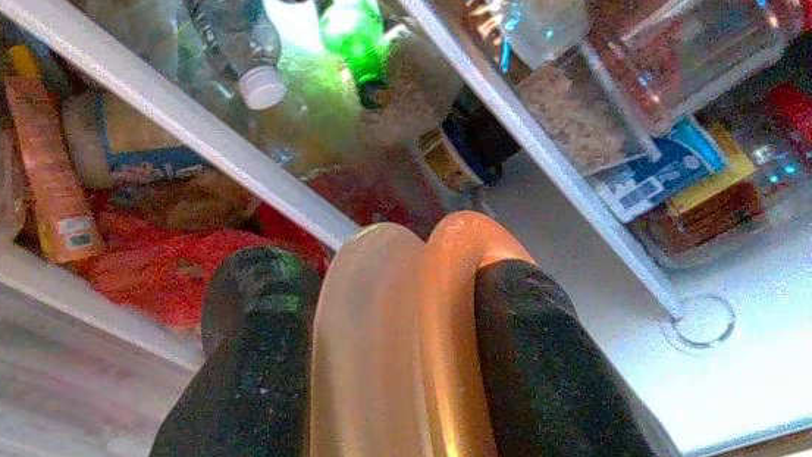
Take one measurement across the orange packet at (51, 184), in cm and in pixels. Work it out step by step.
Physical span ~ 14.2 cm
Endpoints: (13, 77), (77, 258)
Span in pixels = sqrt((77 - 13)**2 + (258 - 77)**2) = 192 px
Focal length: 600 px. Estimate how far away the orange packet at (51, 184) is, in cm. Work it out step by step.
Depth = focal length * physical span / span in pixels = 600 * 14.2 / 192 = 44.4 cm
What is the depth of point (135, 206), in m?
0.512
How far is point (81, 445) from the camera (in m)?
0.699
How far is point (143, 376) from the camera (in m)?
0.611
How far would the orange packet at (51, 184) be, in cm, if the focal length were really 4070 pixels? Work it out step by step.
Depth = focal length * physical span / span in pixels = 4070 * 14.2 / 192 = 301.0 cm
